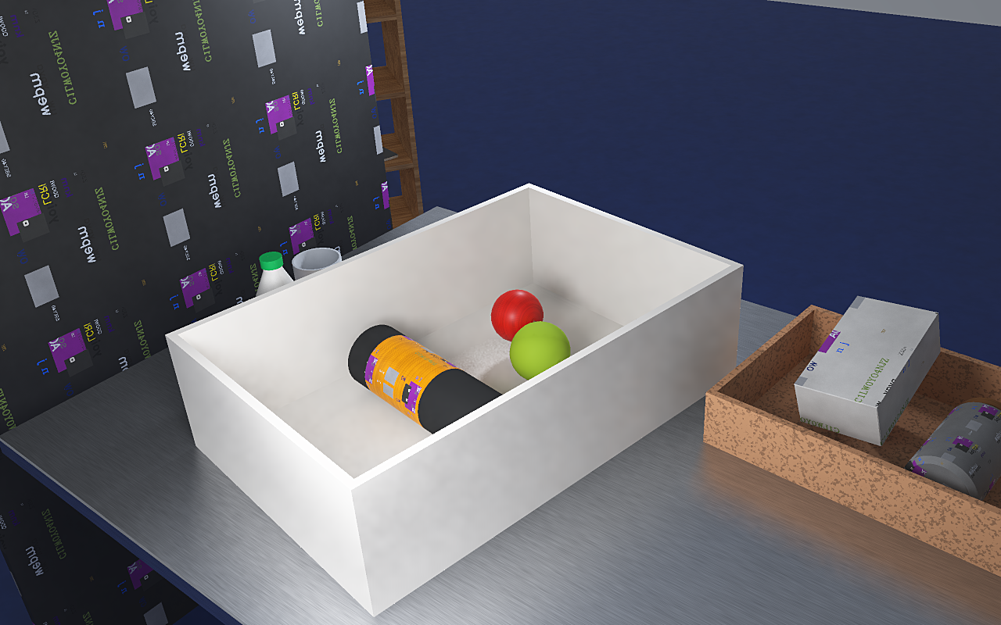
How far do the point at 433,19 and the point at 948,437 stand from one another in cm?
504.0

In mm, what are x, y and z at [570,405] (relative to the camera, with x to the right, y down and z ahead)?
(79, 104, 1100)

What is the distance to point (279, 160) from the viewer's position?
1.73 meters

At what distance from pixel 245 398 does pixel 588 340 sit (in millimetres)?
547

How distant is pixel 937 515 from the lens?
40.15 inches

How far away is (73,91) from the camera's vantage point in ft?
4.62

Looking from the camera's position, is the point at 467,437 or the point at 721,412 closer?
the point at 467,437

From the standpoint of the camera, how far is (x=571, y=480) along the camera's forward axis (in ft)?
3.79

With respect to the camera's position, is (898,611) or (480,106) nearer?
(898,611)

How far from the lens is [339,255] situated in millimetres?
1518

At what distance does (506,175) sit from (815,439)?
2638mm

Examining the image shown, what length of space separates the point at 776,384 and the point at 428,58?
158.69 inches

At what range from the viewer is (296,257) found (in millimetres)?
1523

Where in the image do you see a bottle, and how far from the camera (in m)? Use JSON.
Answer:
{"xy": [415, 379], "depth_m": 1.222}

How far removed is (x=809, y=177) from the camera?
3442 millimetres

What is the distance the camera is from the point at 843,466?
1.08m

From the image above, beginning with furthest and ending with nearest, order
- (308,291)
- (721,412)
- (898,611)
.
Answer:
(308,291), (721,412), (898,611)

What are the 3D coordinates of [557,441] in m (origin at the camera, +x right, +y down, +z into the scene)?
(0.064, 0.146, 1.108)
